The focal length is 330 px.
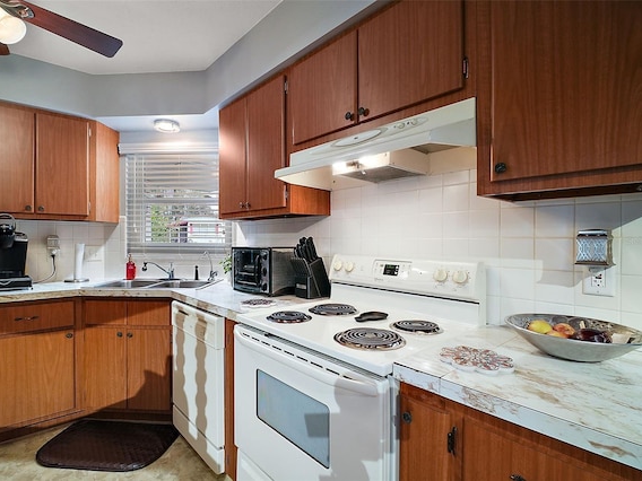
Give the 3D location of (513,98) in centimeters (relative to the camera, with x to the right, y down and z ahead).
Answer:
(58, -43, 103)

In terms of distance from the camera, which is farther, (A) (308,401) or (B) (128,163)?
(B) (128,163)

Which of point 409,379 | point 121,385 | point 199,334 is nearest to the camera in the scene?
point 409,379

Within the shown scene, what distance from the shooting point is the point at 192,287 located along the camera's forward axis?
2.65m

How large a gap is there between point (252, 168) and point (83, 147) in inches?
58.3

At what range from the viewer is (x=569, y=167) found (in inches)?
36.9

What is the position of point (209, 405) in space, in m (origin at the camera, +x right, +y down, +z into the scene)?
(-0.60, 0.88, 1.75)

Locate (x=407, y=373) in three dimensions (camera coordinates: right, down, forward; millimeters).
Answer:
(236, 366, 928)

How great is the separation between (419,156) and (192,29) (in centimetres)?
158

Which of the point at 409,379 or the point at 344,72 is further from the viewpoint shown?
the point at 344,72

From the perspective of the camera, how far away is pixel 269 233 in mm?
2501

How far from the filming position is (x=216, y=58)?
228cm

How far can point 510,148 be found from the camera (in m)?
1.04

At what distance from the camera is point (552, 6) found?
96cm

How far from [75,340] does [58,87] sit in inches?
71.4

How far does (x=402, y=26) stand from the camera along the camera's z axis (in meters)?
1.32

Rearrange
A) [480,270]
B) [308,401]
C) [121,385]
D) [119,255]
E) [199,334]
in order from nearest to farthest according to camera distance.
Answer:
[308,401], [480,270], [199,334], [121,385], [119,255]

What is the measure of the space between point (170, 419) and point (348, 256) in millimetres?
1736

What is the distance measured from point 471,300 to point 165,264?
8.08ft

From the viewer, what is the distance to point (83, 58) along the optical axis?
7.31 ft

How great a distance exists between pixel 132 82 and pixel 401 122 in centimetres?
225

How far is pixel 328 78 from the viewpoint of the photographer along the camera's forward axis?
1.61 m

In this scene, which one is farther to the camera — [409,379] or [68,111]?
[68,111]
